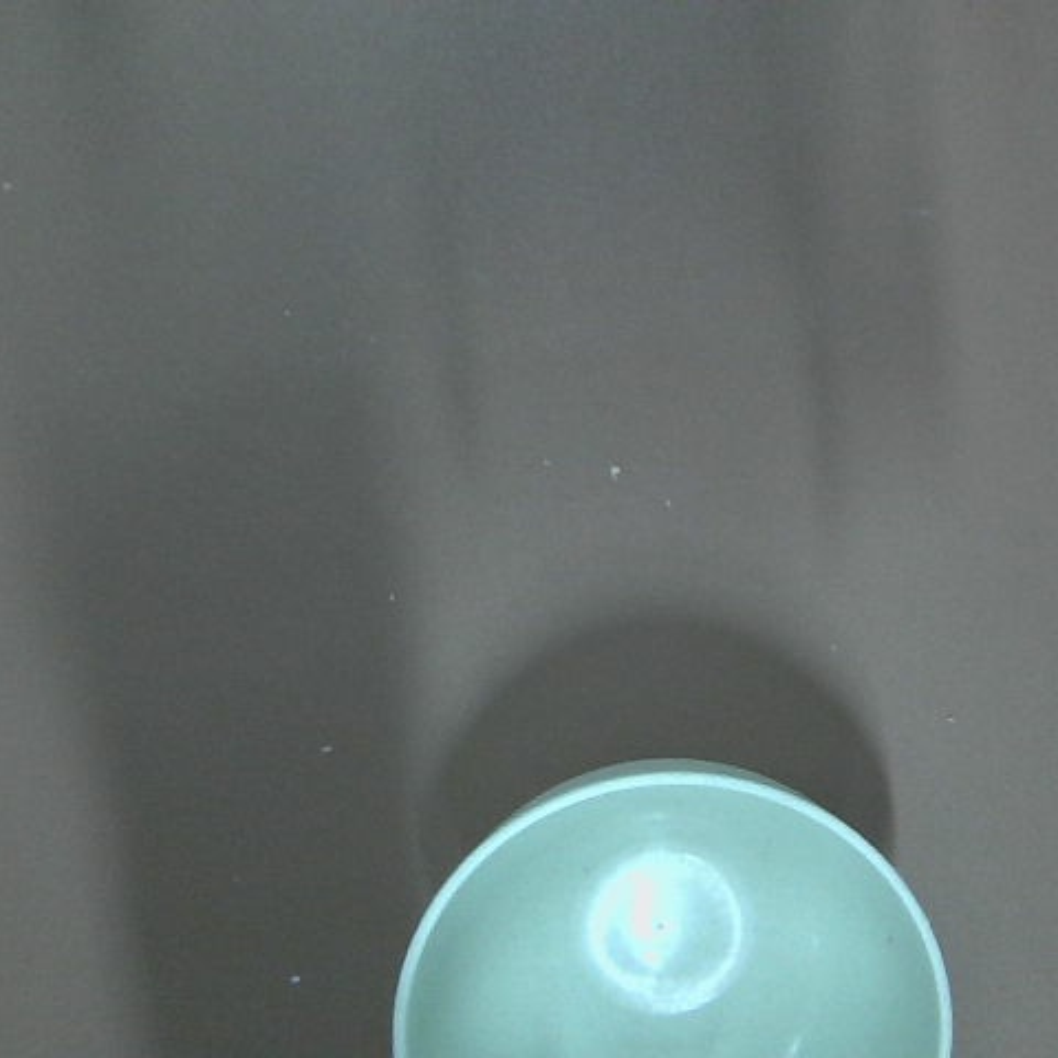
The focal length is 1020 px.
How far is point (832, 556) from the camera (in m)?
0.289
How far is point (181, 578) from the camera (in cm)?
28.7
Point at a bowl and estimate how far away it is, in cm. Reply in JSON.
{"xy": [673, 909], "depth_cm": 29.3}
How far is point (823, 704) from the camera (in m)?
0.294
